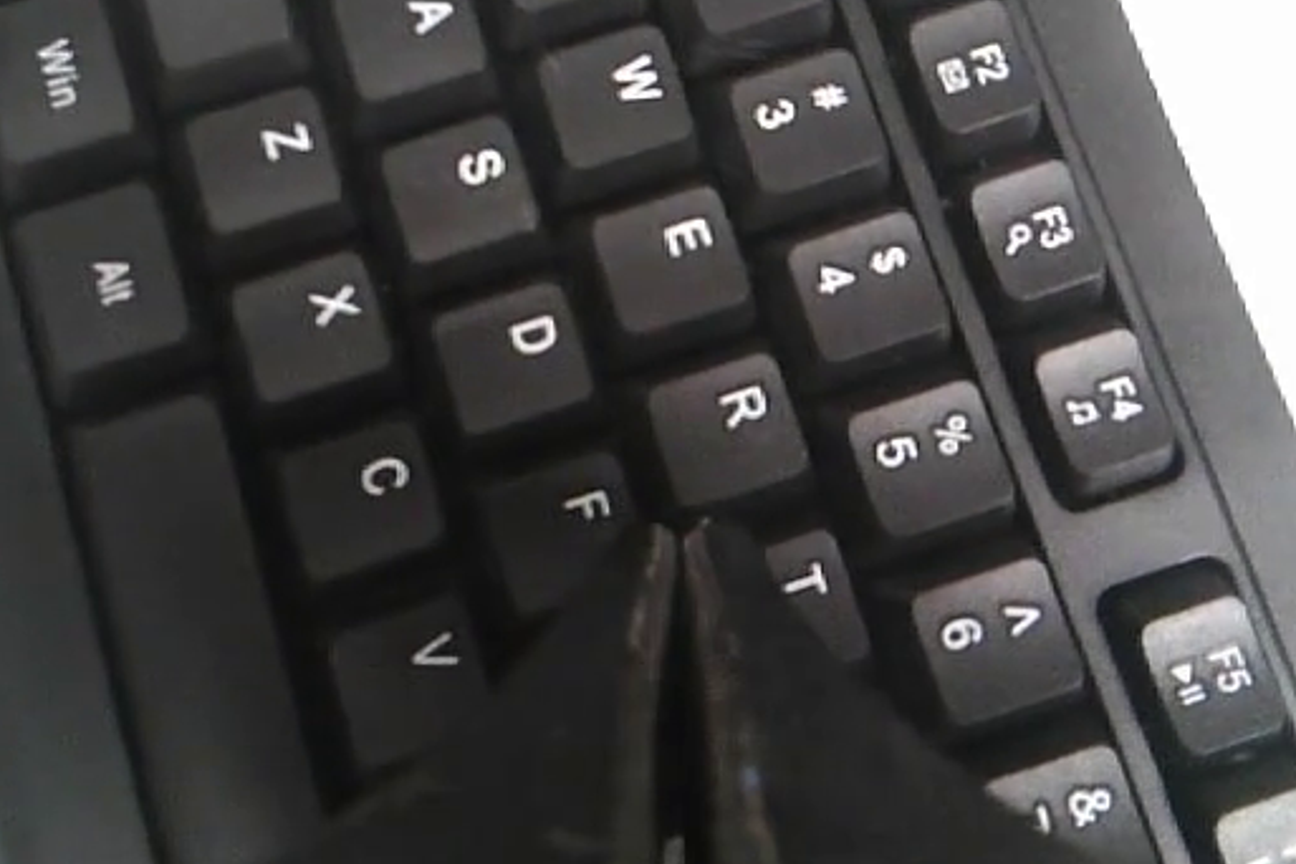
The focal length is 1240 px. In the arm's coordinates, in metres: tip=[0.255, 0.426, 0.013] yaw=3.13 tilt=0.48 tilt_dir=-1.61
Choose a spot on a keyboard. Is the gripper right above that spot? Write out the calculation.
Keyboard: pixel (408, 185)
Spot straight below the gripper: (676, 671)
Gap right in the picture ≈ -0.030 m
Gap up in the picture ≈ 0.049 m
Picture right, in the arm's axes = (cos(yaw), sin(yaw)) = (cos(3.13), sin(3.13)) = (-1.000, 0.012)
Picture up, in the arm's axes = (-sin(yaw), cos(yaw)) = (-0.012, -1.000)
Move = gap right × picture right + gap up × picture up = -0.030 × (-1.000, 0.012) + 0.049 × (-0.012, -1.000) = (0.029, -0.049) m
Goal = tip + move = (0.255, 0.426) + (0.029, -0.049) = (0.284, 0.377) m
Distance to move = √(0.029² + (-0.049)²) = 0.057 m
Lined up (within 0.02 m)? 0.057 ≥ 0.02, so no
